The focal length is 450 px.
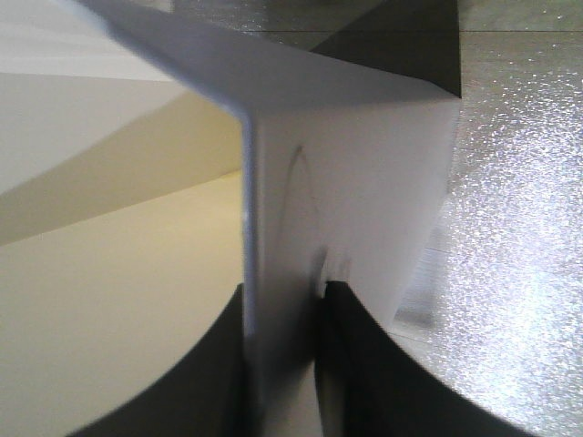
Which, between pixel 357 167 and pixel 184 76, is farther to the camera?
pixel 357 167

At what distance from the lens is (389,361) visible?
8.0cm

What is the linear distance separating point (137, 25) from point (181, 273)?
0.901ft

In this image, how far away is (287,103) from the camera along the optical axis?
98 mm

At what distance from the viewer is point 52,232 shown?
1.186 ft

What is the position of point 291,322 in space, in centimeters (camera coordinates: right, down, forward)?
(0.0, 2.1, 8.0)

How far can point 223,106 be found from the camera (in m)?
0.07

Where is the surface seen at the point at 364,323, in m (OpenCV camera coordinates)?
(0.015, 0.026, 0.097)

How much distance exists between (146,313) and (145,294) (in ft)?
0.07

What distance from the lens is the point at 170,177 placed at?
461 millimetres

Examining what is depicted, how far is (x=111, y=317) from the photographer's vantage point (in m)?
0.27

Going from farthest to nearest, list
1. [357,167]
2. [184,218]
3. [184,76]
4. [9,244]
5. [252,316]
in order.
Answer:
[184,218]
[9,244]
[357,167]
[184,76]
[252,316]

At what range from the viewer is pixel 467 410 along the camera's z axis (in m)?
0.07

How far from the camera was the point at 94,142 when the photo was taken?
0.36 meters

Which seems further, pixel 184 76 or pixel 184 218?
pixel 184 218

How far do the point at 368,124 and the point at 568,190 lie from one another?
0.45 meters

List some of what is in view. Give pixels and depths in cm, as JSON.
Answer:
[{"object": "thin white wall", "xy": [301, 228], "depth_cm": 8.8}]
